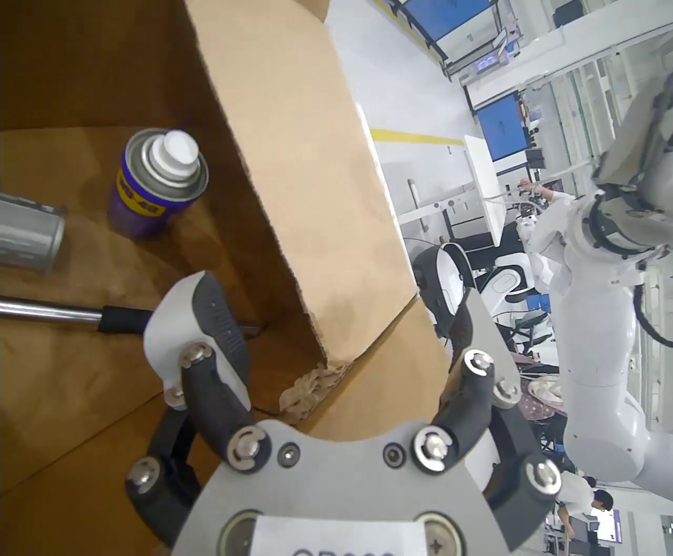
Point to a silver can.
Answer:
(26, 237)

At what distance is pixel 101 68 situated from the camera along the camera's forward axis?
0.14 metres

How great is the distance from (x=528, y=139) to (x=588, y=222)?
6.77 meters

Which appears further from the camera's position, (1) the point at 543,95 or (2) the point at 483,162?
(1) the point at 543,95

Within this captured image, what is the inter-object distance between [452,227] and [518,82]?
4220mm

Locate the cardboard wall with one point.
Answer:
[293,131]

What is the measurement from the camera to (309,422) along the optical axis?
0.383 ft

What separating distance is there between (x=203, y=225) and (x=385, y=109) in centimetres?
242.7

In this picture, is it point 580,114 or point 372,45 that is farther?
point 580,114

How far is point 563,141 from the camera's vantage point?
4.84m

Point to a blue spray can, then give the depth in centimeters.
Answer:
[156, 185], 13.3 centimeters

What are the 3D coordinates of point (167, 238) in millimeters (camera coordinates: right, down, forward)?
(-155, -35, 217)

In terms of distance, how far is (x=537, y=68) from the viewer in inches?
168.43

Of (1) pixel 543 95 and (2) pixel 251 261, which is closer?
(2) pixel 251 261

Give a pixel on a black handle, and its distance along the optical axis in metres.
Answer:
(79, 315), 0.155 metres

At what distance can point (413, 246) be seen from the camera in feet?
6.69

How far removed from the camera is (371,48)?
2150 mm

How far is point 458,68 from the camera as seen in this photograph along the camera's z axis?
14.440 feet

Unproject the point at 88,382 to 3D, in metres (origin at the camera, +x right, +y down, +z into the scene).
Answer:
(-0.178, 0.073, 0.164)

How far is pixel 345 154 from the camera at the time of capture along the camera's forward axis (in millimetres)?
173

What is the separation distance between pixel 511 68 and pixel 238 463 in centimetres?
690.3
